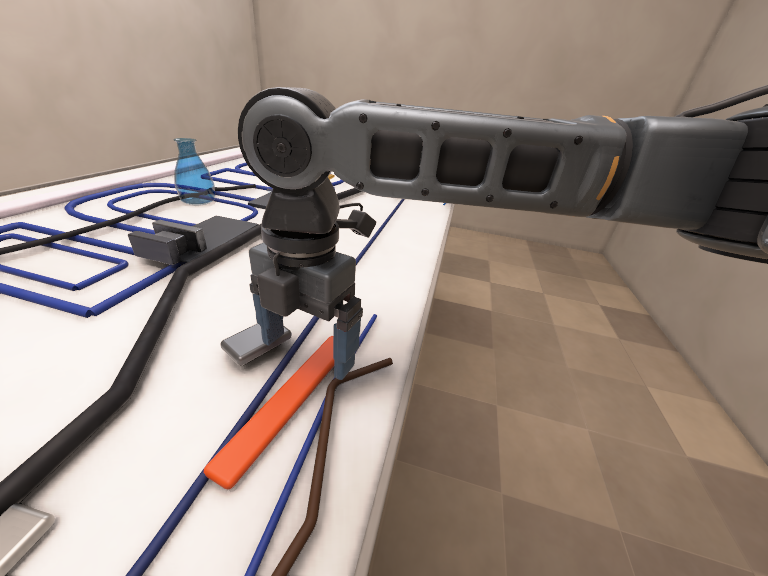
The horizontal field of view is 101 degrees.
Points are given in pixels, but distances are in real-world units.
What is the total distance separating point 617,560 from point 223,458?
117.7cm

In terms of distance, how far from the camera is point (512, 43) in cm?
224.0

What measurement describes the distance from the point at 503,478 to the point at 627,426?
63.3cm

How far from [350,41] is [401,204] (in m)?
2.22

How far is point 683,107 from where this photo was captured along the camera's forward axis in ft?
7.00

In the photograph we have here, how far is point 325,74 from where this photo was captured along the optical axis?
103.84 inches

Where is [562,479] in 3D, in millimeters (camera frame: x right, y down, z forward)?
(607, 651, 1071)

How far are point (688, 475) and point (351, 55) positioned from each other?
10.465 feet

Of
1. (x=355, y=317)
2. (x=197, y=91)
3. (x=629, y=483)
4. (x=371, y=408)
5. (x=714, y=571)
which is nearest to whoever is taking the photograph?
(x=355, y=317)

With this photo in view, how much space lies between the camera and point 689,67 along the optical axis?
207.6 cm

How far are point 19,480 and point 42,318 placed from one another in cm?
28.8

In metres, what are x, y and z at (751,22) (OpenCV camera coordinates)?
(2.009, -1.452, 1.723)

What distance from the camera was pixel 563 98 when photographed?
7.615 feet

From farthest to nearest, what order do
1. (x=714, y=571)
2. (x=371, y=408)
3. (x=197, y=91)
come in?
(x=197, y=91) → (x=714, y=571) → (x=371, y=408)

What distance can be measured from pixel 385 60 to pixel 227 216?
2348 mm

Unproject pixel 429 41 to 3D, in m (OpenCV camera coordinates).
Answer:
(0.340, -1.840, 2.352)

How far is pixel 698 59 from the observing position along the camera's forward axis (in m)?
2.05

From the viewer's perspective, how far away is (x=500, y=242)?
2.80 m

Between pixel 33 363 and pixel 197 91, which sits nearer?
pixel 33 363

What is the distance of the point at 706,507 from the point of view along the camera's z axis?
103.9cm

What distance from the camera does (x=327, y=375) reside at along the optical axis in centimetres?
41.0

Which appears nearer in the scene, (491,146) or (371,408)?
(491,146)
